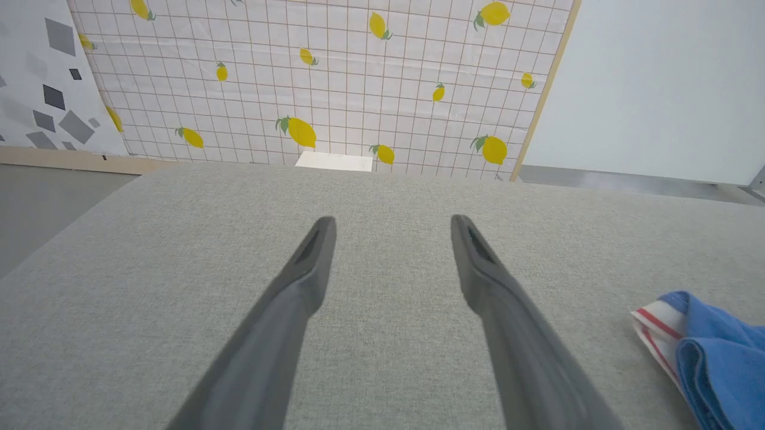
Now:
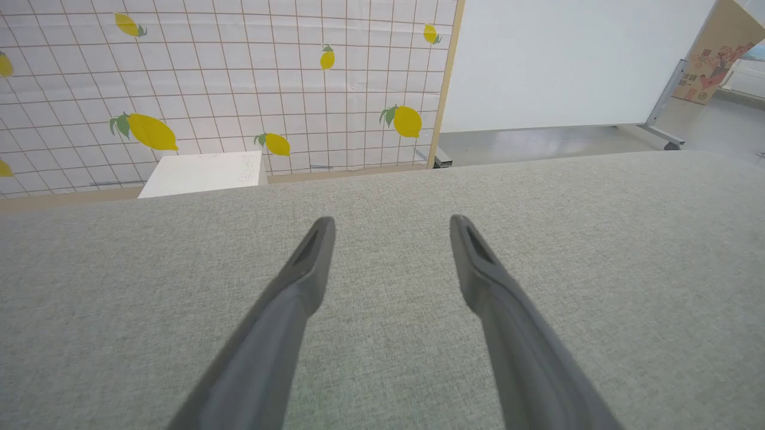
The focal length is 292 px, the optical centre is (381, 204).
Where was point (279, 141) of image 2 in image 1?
[387, 152]
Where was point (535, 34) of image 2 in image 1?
[630, 86]
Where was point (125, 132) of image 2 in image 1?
[284, 130]
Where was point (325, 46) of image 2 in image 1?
[439, 84]
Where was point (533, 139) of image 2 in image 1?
[618, 184]
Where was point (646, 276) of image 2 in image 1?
[650, 258]
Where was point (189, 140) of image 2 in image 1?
[324, 141]
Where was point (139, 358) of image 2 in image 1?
[366, 229]
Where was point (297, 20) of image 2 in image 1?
[422, 63]
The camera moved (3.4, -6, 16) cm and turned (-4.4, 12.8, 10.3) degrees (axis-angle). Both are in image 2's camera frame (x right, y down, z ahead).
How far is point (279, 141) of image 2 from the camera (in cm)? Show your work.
In image 1: (387, 152)
Lens distortion: small
Without the rotation = (387, 152) rotated by (4.4, -12.8, -10.3) degrees = (309, 133)
Disparity in x = 309 - 279 = 30 px
Pixels from centre = 309 - 381 = -72 px
Depth = (focal length · move right - pixels from centre · move ahead) / disparity = (292 · 3.4 - (-72) · 16) / 30 = (992.8 - (-1152)) / 30 = 2144.8 / 30 = 71.5 cm
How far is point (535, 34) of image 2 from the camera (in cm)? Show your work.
In image 1: (630, 86)
Lens distortion: too large to triangulate
Depth by eye ≈ 91.8 cm
